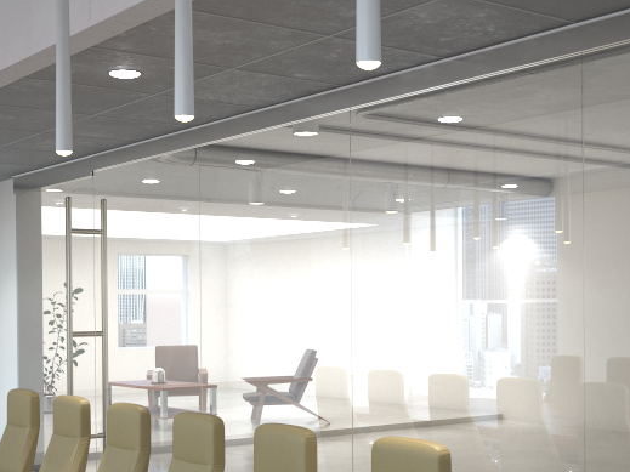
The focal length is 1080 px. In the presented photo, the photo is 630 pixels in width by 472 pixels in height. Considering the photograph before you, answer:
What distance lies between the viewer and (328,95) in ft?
25.3

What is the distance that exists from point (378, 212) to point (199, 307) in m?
2.39

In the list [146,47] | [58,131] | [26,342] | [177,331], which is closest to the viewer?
[58,131]

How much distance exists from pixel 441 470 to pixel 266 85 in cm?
384

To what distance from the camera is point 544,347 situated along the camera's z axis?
6080 mm

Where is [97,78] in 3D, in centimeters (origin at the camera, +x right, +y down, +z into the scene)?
(-144, -104, 723)

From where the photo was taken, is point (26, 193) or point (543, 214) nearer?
point (543, 214)

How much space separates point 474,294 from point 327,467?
1.90 meters

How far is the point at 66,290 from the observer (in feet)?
35.1

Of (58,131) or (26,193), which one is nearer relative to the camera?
(58,131)

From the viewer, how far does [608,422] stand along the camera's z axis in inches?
225

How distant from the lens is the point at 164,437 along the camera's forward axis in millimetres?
9466

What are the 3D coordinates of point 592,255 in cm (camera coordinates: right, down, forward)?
(151, 11, 584)

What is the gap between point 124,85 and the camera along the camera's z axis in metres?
7.46

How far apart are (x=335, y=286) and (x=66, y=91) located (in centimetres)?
337

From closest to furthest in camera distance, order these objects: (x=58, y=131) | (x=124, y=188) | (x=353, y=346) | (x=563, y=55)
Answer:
1. (x=58, y=131)
2. (x=563, y=55)
3. (x=353, y=346)
4. (x=124, y=188)

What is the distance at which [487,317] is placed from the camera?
644 cm

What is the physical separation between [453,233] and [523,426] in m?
1.28

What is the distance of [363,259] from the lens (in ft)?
24.2

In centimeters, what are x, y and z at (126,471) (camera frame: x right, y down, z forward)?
(-110, 137, 619)

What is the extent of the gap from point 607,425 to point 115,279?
18.9 feet

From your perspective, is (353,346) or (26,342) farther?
(26,342)

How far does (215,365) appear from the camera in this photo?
29.0ft
